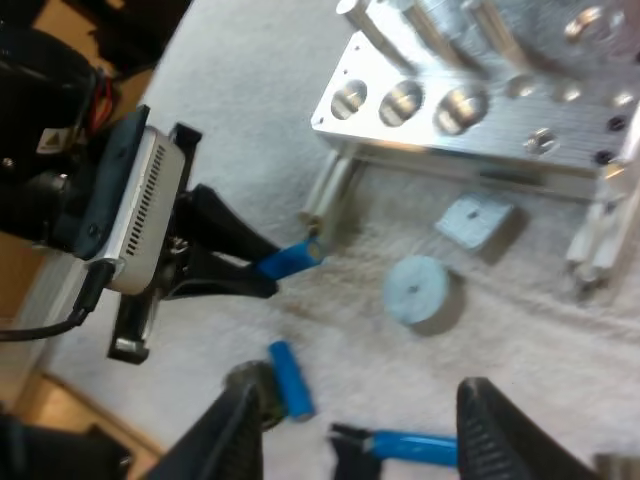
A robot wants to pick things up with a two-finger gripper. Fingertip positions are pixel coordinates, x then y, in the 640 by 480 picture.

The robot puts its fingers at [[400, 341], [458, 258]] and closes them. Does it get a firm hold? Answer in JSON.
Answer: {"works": true}

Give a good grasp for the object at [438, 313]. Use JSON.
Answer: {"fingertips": [[399, 339], [457, 259]]}

